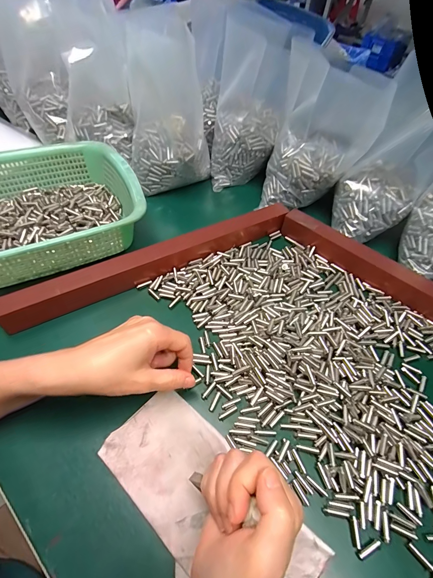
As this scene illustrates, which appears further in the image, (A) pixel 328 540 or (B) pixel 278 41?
(A) pixel 328 540

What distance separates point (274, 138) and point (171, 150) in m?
0.170

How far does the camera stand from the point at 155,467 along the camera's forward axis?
0.850 ft

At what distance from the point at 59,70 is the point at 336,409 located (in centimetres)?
68.9

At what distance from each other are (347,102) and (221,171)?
0.213 m

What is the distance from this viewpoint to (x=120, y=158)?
42.8 cm

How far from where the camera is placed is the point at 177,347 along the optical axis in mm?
273

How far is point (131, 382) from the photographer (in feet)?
0.803

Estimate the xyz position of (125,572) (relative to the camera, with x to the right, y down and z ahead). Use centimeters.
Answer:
(-6.9, 21.5, 21.9)

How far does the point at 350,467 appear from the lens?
26.0 centimetres

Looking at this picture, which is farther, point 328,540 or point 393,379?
point 328,540

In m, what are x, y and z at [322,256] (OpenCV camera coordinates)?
(0.157, -0.049, 0.427)

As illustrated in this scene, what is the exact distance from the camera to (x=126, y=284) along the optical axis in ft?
1.231

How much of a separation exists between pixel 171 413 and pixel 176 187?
372mm

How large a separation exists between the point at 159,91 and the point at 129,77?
58 mm

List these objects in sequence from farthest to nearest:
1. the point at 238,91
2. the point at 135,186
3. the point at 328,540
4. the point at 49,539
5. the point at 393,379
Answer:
the point at 328,540 > the point at 238,91 > the point at 135,186 > the point at 393,379 > the point at 49,539

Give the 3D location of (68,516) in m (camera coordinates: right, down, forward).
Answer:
(-0.122, 0.188, 0.238)

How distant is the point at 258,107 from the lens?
48.9 cm

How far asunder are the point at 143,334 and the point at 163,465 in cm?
12.1

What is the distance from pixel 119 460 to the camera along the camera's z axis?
261 millimetres

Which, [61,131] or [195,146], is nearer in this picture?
[195,146]

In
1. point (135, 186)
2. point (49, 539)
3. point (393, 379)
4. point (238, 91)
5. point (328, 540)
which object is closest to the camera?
point (49, 539)

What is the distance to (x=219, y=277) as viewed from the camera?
397 millimetres
